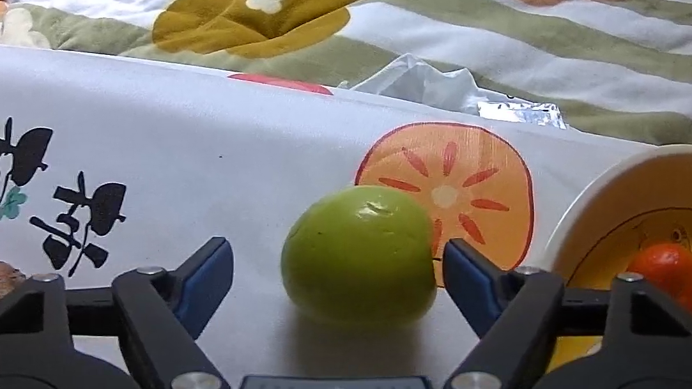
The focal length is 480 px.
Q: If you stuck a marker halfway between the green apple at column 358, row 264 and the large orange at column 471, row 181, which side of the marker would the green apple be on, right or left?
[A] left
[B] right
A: A
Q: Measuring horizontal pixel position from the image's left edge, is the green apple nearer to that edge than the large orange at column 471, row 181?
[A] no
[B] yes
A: B
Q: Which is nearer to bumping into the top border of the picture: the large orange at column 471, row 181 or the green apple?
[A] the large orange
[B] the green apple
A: A
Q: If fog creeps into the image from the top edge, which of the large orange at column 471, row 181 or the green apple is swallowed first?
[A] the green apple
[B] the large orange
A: B
